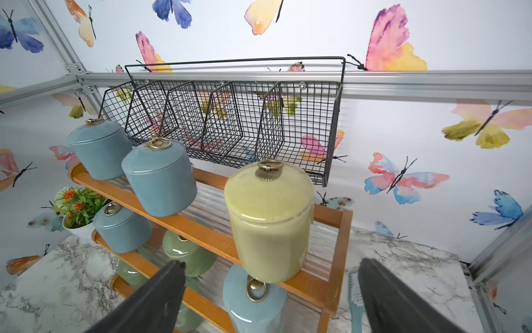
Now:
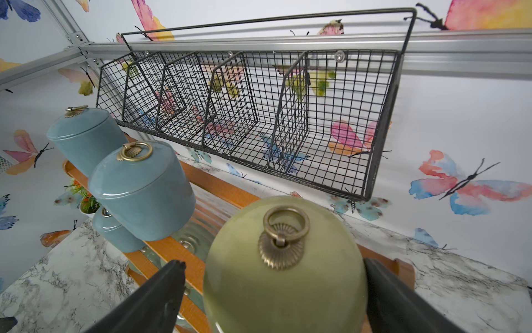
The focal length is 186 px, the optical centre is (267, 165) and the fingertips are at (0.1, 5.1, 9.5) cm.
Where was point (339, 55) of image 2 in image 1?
[302, 85]
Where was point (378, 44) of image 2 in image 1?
[326, 77]
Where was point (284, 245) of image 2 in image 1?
[269, 170]
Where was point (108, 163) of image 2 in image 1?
[139, 151]
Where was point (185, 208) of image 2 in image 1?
[190, 194]
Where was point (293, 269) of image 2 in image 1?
[275, 180]
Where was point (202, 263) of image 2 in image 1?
[206, 229]
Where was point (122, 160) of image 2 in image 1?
[150, 148]
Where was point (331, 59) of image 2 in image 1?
[297, 87]
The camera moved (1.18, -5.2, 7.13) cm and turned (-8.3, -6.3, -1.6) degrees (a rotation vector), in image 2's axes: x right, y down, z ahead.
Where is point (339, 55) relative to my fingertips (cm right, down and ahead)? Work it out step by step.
Match in image 1: (302, 85)
Lens distortion: small, but non-square pixels can throw off triangulation
Estimated depth ≈ 24.4 cm
Right of the camera ≈ 9.4 cm
Down from the camera ≈ -13.3 cm
From the fingertips = (right, down, depth) - fingertips = (9.4, -13.3, 24.4) - (0.1, 5.1, 9.5) = (9.3, -18.4, 14.9) cm
Is that point where the fingertips would close? no
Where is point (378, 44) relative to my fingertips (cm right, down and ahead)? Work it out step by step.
Match in image 1: (326, 77)
Lens distortion: small
With the camera's turn undone = (326, 77) rotated by (8.3, 6.3, 1.6) degrees = (359, 38)
Shift in x = 359 - 378 = -19 px
Pixels from centre = 359 - 267 = 92 px
Depth = (focal length · move right - pixels from centre · move ahead) / shift = (186 · 1.18 - 92 · 7.13) / (-19) = (219.48 - 655.96) / (-19) = -436.48 / (-19) = 23.0 cm
Right of the camera ≈ 13.8 cm
Down from the camera ≈ -13.9 cm
From the fingertips = (right, down, depth) - fingertips = (13.8, -13.9, 23.0) - (0.1, 5.1, 9.5) = (13.7, -19.0, 13.5) cm
Is that point where the fingertips would close? no
